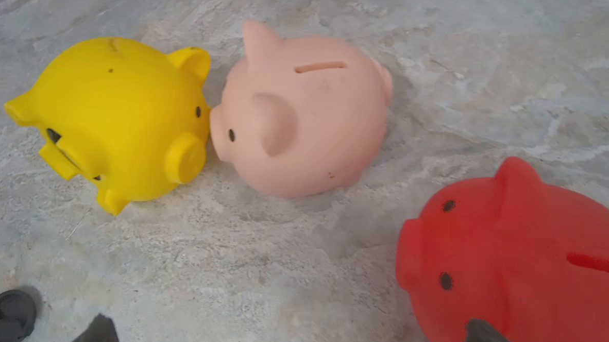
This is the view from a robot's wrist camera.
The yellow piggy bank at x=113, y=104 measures 13.7 centimetres across.
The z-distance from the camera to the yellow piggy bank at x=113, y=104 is 21.2 centimetres.
